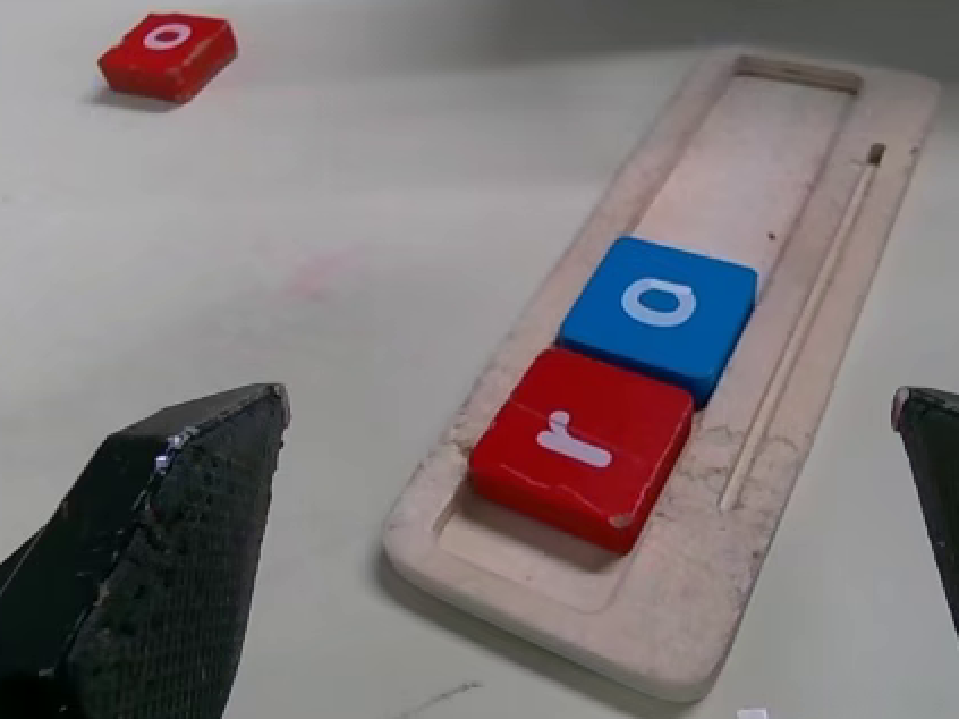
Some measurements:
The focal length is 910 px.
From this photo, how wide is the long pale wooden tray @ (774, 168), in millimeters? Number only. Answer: 63
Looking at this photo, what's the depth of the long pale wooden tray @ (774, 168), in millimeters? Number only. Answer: 221
